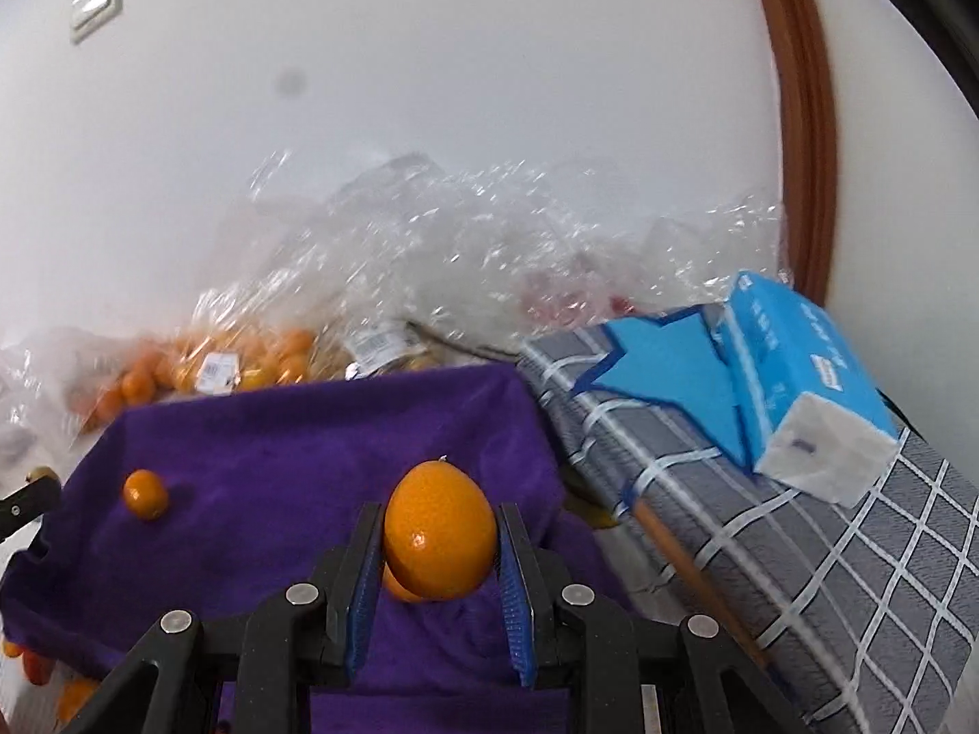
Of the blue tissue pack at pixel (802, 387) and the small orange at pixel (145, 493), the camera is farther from the small orange.
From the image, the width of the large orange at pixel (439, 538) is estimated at three centimetres.
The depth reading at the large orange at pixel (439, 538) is ten centimetres.
